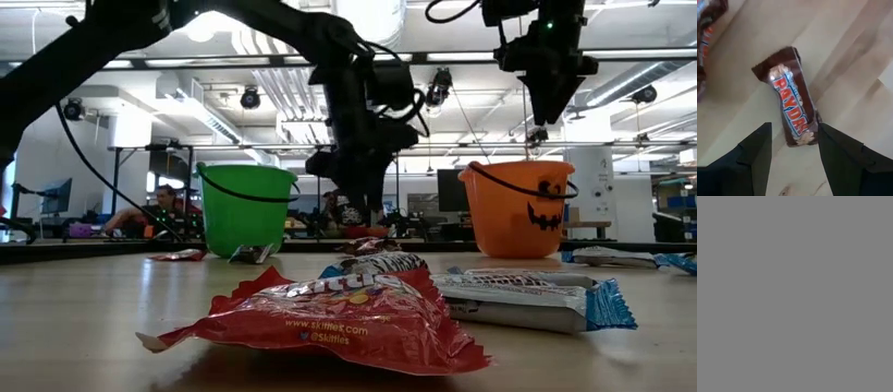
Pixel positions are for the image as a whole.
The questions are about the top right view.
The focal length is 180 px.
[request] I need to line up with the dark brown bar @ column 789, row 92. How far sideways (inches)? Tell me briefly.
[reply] That's 0.1 in left.
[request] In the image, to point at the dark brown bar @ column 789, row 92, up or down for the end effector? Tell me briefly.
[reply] Up, in the image.
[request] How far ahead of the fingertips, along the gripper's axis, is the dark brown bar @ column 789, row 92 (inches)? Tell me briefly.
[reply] It's 1.5 in.
